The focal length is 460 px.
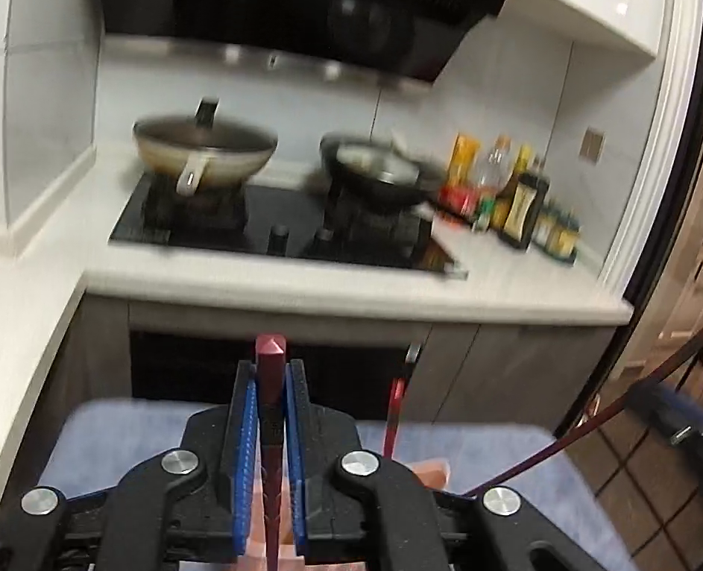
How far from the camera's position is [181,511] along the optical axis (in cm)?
6.6

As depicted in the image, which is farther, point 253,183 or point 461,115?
point 461,115

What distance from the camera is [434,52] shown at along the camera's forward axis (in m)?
1.085

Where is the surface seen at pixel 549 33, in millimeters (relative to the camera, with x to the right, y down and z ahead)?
(699, -806, 1268)

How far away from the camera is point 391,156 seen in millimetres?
1053

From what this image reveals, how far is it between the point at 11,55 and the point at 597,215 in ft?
4.904

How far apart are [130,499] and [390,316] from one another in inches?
32.70

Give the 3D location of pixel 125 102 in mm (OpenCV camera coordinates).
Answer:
(-602, -499, 1065)

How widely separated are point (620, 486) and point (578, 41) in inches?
62.52

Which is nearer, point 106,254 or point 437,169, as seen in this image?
point 106,254

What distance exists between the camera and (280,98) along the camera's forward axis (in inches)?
46.36

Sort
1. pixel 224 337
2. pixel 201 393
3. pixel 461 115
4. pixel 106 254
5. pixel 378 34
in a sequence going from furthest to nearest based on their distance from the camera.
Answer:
pixel 461 115 > pixel 378 34 > pixel 201 393 > pixel 224 337 > pixel 106 254

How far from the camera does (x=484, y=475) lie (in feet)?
1.902

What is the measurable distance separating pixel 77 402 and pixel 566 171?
1522 millimetres

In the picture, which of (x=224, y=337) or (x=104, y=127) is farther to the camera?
(x=104, y=127)

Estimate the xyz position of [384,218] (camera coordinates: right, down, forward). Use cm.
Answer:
(8.2, -16.3, 111.6)

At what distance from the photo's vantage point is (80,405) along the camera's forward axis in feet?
2.497

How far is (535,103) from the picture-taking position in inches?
54.43

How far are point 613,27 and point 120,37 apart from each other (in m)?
1.253

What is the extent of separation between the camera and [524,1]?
0.965 metres

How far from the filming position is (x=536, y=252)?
1.314 m

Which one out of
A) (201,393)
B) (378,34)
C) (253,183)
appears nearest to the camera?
(201,393)

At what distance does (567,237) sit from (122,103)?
4.377ft
